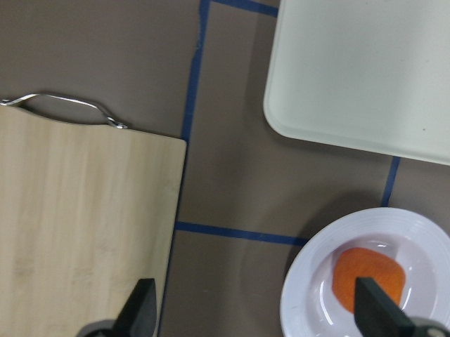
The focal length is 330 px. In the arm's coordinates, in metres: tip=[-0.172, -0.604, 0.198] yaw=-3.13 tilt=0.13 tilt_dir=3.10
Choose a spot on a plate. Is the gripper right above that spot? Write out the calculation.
Plate: at (399, 233)
Where the gripper would land: (216, 201)
Error right in the picture ≈ 0.200 m
Error up in the picture ≈ -0.041 m
Picture right, in the arm's axes = (cos(yaw), sin(yaw)) = (cos(-3.13), sin(-3.13)) = (-1.000, -0.012)
Picture up, in the arm's axes = (-sin(yaw), cos(yaw)) = (0.012, -1.000)
Move = error right * picture right + error up * picture up = 0.200 * (-1.000, -0.012) + (-0.041) * (0.012, -1.000) = (-0.200, 0.039) m
New position = tip + move = (-0.172, -0.604) + (-0.200, 0.039) = (-0.372, -0.565) m
Distance to move = sqrt((-0.200)^2 + 0.039^2) = 0.204 m
Lined up (within 0.02 m)? 0.204 >= 0.02, so no
